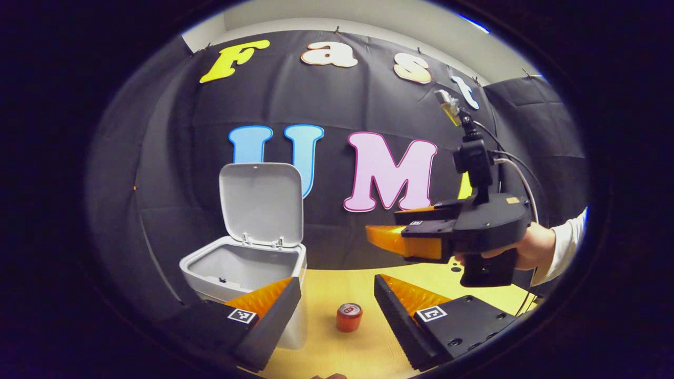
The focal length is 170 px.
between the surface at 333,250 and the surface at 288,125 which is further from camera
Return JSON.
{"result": "surface at 333,250"}
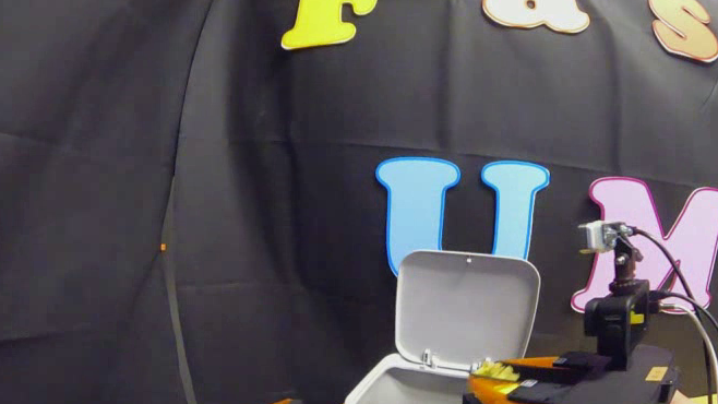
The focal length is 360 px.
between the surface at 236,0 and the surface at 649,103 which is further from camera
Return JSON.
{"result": "surface at 236,0"}
